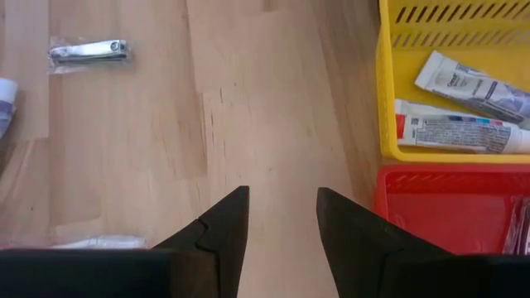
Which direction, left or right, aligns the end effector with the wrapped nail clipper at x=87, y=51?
left
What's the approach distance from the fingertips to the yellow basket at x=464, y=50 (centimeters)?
approximately 13.4 cm
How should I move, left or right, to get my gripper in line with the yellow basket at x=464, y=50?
right
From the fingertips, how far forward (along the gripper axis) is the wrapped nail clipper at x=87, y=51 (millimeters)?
approximately 156 mm
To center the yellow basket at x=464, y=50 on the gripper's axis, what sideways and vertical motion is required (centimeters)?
right: 15.1 cm and up: 5.6 cm
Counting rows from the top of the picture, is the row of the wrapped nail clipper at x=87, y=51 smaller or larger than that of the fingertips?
smaller
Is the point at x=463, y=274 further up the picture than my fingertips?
no
